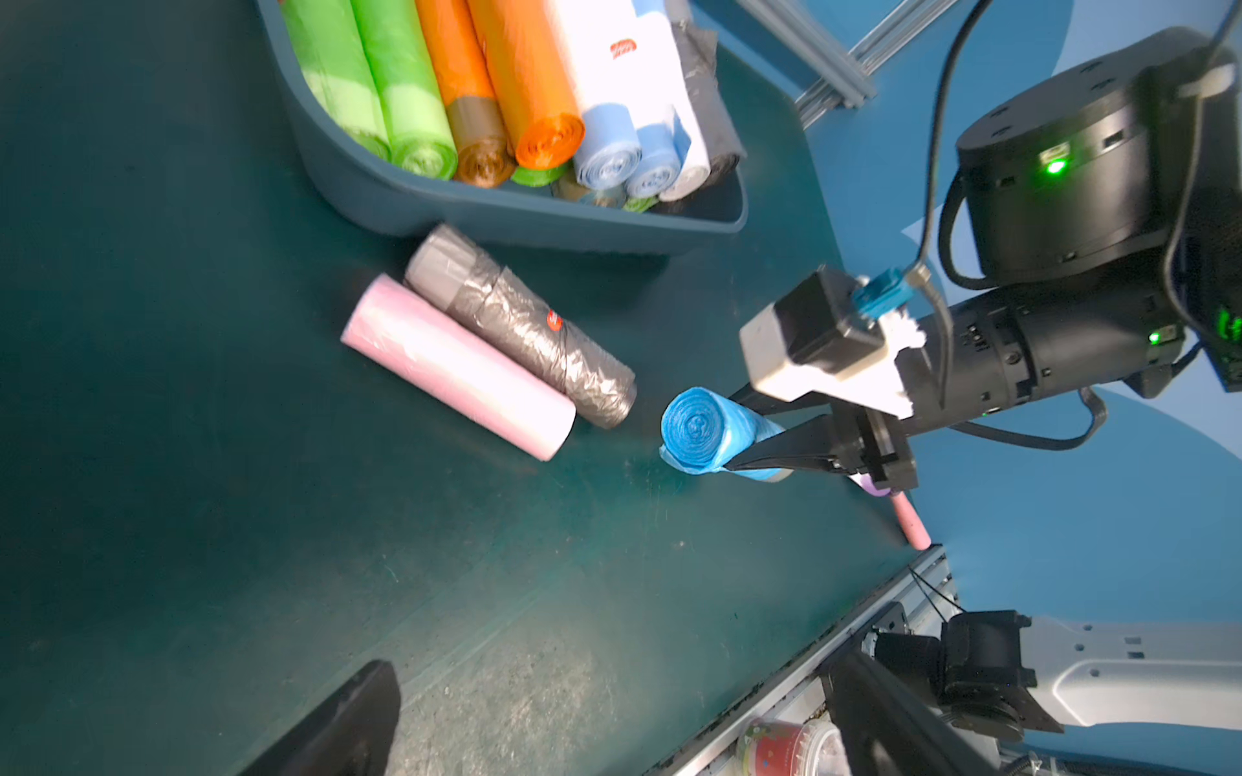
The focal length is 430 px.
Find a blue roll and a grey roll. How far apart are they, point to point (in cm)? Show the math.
Blue roll: at (697, 428), depth ≈ 26.3 cm
Grey roll: at (525, 328), depth ≈ 25.5 cm
Gap across the image ≈ 11.7 cm
Depth gap = 26.3 - 25.5 = 0.8 cm
Straight-line distance = sqrt(gap across the image^2 + depth gap^2) = sqrt(11.7^2 + 0.8^2) = 11.7 cm
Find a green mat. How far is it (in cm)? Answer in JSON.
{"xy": [202, 470], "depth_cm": 18.8}
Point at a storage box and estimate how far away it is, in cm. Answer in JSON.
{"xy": [470, 208], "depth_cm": 23.1}
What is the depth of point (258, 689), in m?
0.184
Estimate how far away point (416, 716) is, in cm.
21.6
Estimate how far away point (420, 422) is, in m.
0.246
